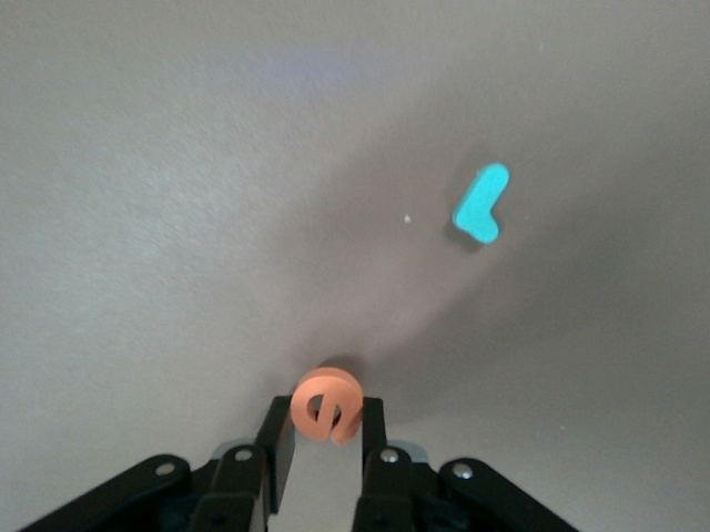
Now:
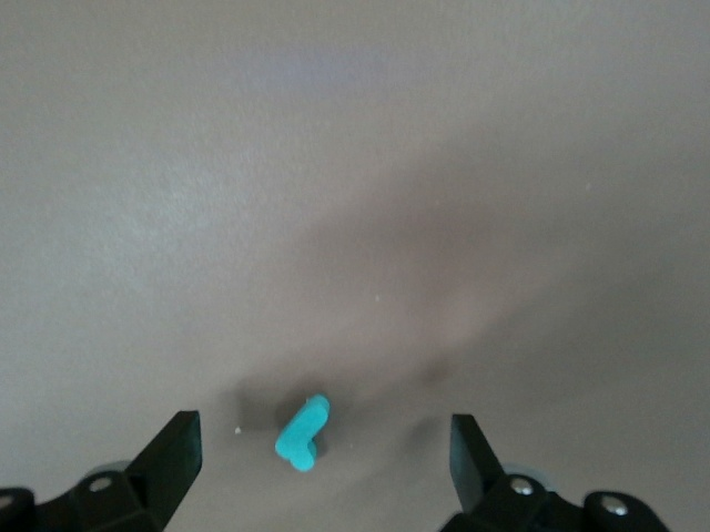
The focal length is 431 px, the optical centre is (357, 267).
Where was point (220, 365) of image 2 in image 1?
[381, 148]
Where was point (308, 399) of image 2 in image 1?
[479, 171]
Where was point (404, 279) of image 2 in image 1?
[567, 21]
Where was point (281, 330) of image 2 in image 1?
[443, 98]
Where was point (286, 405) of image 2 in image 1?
[456, 181]
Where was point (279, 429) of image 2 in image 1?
[450, 211]
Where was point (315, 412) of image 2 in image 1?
[495, 174]
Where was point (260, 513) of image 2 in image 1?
[438, 309]
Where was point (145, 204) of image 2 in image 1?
out of view
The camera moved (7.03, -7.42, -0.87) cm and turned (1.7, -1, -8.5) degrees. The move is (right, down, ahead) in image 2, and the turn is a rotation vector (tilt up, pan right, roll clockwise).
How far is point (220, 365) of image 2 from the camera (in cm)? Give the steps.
Match in image 1: (381, 148)
Lens distortion: small
Corrected for the turn = (381, 148) rotated by (-1.7, 1, 8.5) degrees = (405, 167)
Disparity in y = 167 - 365 = -198 px
Pixels from centre = 167 - 267 = -100 px
Depth = (focal length * move down - pixels from centre * move ahead) / disparity = (431 * (-7.42) - (-100) * (-0.87)) / (-198) = (-3198.02 - 87) / (-198) = -3285.02 / (-198) = 16.6 cm
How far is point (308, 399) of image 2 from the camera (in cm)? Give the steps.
Match in image 1: (479, 171)
Lens distortion: small
Corrected for the turn = (479, 171) rotated by (-1.7, 1, 8.5) degrees = (498, 203)
Disparity in y = 203 - 399 = -196 px
Pixels from centre = 203 - 267 = -64 px
Depth = (focal length * move down - pixels from centre * move ahead) / disparity = (431 * (-7.42) - (-64) * (-0.87)) / (-196) = (-3198.02 - 55.68) / (-196) = -3253.7 / (-196) = 16.6 cm
